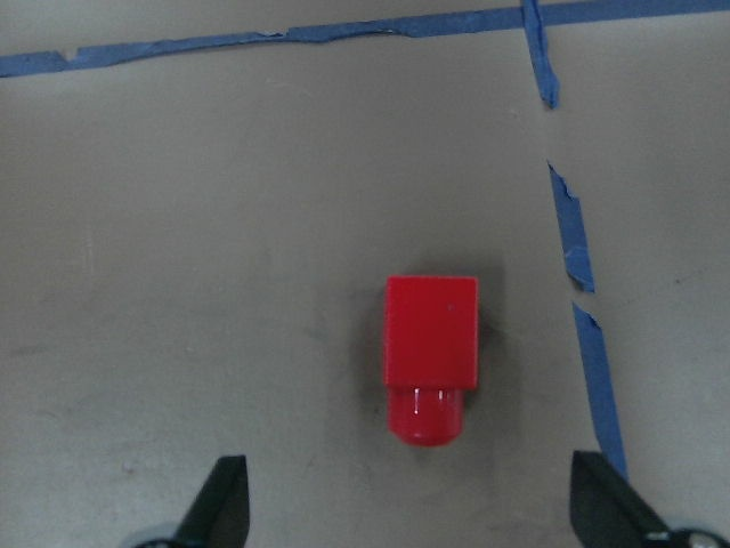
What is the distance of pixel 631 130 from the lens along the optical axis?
222mm

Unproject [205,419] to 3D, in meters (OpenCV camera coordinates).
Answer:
(-0.062, 0.056, 0.205)

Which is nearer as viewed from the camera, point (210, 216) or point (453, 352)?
point (453, 352)

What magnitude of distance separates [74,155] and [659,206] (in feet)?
0.794

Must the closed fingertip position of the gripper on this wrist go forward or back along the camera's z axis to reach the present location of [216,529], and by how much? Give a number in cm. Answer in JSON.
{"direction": "back", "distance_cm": 4.5}

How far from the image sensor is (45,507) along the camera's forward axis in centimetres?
20.0

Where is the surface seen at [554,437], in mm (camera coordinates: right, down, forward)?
(73, 63, 205)

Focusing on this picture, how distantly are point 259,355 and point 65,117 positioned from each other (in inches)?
5.08

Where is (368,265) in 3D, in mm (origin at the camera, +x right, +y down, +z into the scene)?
(1, -3, 214)

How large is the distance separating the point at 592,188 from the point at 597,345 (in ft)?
0.209

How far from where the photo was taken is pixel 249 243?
21.4 centimetres

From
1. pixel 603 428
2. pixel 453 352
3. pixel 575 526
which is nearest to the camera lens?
pixel 575 526

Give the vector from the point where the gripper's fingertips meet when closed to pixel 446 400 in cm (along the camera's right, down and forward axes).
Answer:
(1.5, -1.5, 1.9)

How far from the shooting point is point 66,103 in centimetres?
22.1

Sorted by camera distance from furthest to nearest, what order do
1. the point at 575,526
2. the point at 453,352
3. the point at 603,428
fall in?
the point at 603,428
the point at 453,352
the point at 575,526

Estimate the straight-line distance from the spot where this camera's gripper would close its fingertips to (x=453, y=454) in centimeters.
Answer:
5.1

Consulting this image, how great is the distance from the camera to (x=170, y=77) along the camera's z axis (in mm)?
223

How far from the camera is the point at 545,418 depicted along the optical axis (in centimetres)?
20.6

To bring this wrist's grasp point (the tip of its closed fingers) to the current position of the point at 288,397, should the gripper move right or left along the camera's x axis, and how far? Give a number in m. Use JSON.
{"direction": "left", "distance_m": 0.043}

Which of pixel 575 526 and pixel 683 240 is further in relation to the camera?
pixel 683 240

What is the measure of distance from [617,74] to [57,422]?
26.8cm

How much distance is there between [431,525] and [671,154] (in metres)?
0.179

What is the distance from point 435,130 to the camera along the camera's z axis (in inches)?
8.71

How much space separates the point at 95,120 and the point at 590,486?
0.734 ft

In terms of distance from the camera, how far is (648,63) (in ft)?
0.741

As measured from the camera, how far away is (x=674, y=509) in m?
0.202
